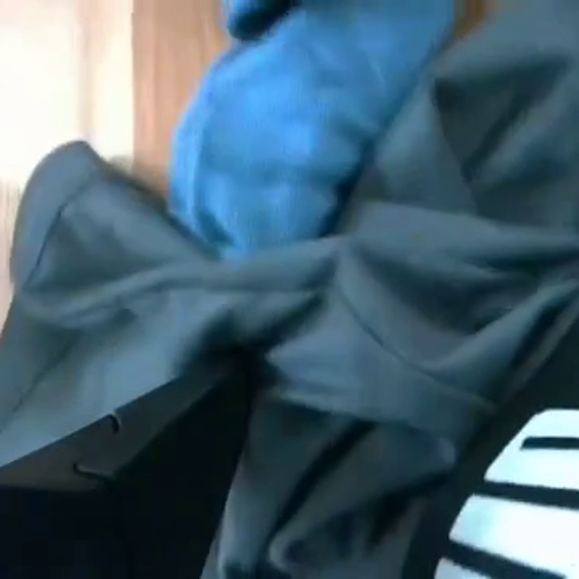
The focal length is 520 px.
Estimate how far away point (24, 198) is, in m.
0.119
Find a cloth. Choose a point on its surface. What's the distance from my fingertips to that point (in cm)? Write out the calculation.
Where the fingertips would meet: at (409, 385), depth ≈ 11.0 cm
Cloth: at (304, 89), depth ≈ 10.0 cm
Ahead = object depth - fingertip depth = 10.0 - 11.0 = -1.0 cm
Right of the fingertips ≈ -2.1 cm
Down from the fingertips ≈ -5.8 cm
Distance = √(ahead² + right² + down²) = √((-1.0)² + (-2.1)² + (-5.8)²) = 6.2 cm
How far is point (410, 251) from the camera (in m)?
0.099
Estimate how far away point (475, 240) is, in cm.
9.9
